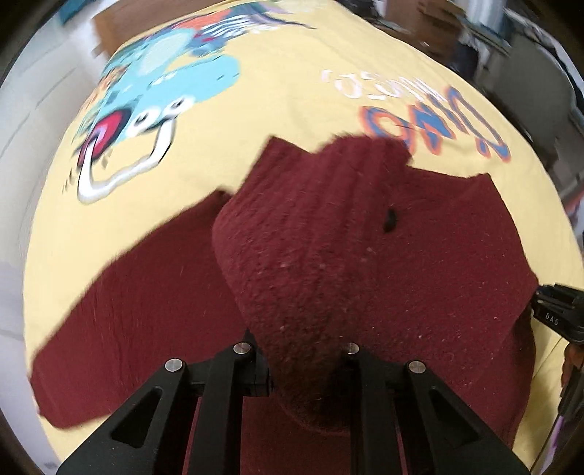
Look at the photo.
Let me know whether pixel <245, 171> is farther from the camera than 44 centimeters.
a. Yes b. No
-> b
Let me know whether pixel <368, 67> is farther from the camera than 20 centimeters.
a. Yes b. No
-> a
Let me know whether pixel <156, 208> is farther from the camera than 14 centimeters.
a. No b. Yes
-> b
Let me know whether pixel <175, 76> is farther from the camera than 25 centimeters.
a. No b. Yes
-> b
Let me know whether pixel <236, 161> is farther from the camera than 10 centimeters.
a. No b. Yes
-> b
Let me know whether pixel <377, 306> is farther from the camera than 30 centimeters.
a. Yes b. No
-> b
